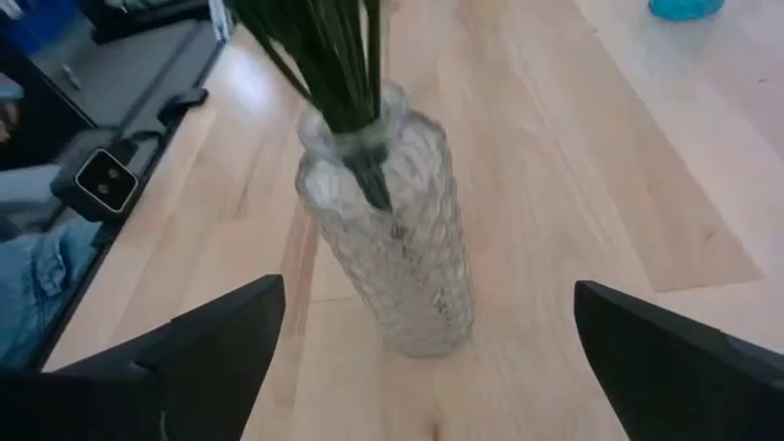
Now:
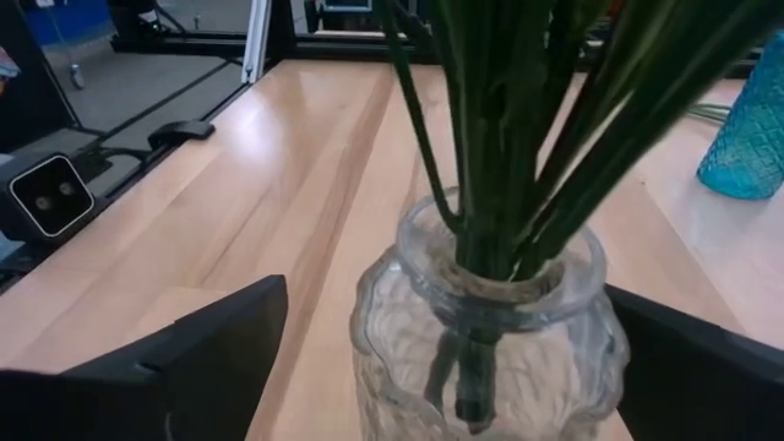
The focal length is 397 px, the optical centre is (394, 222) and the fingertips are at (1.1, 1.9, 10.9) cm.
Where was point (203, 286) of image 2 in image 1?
[238, 217]
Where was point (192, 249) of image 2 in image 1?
[221, 193]
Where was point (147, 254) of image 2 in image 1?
[190, 206]
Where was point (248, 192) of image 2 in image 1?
[250, 139]
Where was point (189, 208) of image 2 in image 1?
[208, 164]
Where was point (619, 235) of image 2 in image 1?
[569, 88]
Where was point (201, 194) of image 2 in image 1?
[213, 151]
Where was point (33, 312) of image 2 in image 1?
[124, 275]
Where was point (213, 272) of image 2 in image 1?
[242, 205]
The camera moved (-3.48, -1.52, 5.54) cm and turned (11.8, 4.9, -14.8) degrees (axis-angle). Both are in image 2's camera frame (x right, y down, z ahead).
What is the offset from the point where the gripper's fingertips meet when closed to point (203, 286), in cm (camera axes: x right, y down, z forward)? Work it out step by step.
Match in image 1: (238, 217)
Lens distortion: small
Without the rotation = (238, 217) rotated by (-11.8, -4.9, 14.8) degrees = (192, 254)
Disparity in y = 254 - 286 = -32 px
Pixels from centre = 254 - 222 = 32 px
Depth = (focal length × move down - pixels from centre × move ahead) / disparity = (397 × (-1.52) - 32 × 5.54) / (-32) = (-603.44 - 177.28) / (-32) = -780.72 / (-32) = 24.4 cm
Right of the camera = (x - centre x) × depth / focal length = (203 - 394) × 24.4 / 397 = -11.7 cm
Down from the camera = (y - centre y) × depth / focal length = (286 - 222) × 24.4 / 397 = 3.9 cm
From the fingertips = (right, down, depth) - fingertips = (-11.7, 3.9, 24.4) - (1.1, 1.9, 10.9) = (-12.8, 2.0, 13.5) cm
Would closing now pinch that exact spot? no
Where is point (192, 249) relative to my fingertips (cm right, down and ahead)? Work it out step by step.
Match in image 1: (221, 193)
Lens distortion: small
Without the rotation = (221, 193) rotated by (-11.8, -4.9, 14.8) degrees = (183, 225)
Disparity in y = 225 - 249 = -24 px
Pixels from centre = 225 - 222 = 3 px
Depth = (focal length × move down - pixels from centre × move ahead) / disparity = (397 × (-1.52) - 3 × 5.54) / (-24) = (-603.44 - 16.62) / (-24) = -620.06 / (-24) = 25.8 cm
Right of the camera = (x - centre x) × depth / focal length = (192 - 394) × 25.8 / 397 = -13.1 cm
Down from the camera = (y - centre y) × depth / focal length = (249 - 222) × 25.8 / 397 = 1.8 cm
From the fingertips = (right, down, depth) - fingertips = (-13.1, 1.8, 25.8) - (1.1, 1.9, 10.9) = (-14.2, -0.1, 14.9) cm
Would closing now pinch that exact spot? no
